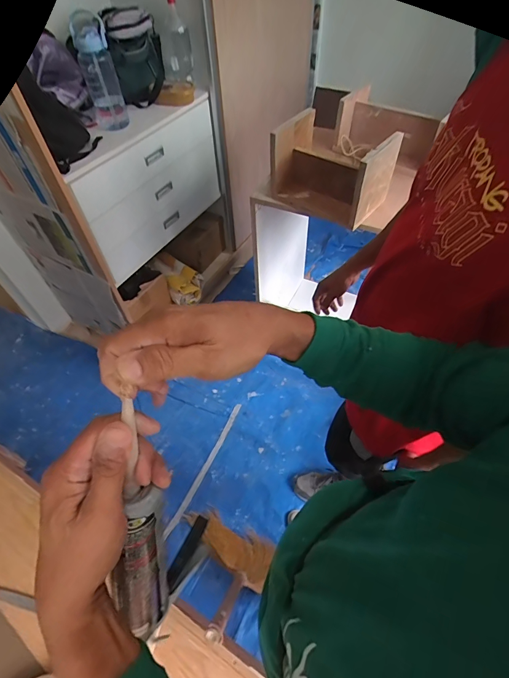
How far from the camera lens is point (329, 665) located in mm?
238

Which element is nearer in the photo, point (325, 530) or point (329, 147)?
point (325, 530)

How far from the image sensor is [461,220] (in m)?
0.39

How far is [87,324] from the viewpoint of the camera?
181.1 cm

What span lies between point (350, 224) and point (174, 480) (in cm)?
123.2

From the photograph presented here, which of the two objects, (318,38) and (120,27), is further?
(318,38)

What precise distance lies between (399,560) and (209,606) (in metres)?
1.21

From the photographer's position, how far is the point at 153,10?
124.6 cm

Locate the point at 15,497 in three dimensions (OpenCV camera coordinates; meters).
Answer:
(-0.573, 0.380, 0.839)

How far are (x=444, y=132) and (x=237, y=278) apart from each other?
1.75m

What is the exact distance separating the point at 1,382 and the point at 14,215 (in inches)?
34.77

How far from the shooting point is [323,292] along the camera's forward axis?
0.91 meters

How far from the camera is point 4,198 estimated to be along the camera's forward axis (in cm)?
121.9

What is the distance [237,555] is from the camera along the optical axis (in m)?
1.31

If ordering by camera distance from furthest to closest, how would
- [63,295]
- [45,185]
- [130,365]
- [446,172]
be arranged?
[63,295] > [45,185] > [446,172] > [130,365]

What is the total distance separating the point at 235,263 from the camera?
211.5 cm

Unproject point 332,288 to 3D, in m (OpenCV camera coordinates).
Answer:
(0.199, -0.130, 0.897)

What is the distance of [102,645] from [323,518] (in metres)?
0.25

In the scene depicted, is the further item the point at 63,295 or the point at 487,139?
the point at 63,295

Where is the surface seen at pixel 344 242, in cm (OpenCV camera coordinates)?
(55.4, -59.7, 215.4)

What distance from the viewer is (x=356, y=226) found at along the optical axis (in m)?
1.02

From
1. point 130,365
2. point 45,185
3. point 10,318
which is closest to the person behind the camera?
point 130,365

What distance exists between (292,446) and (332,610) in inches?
51.95
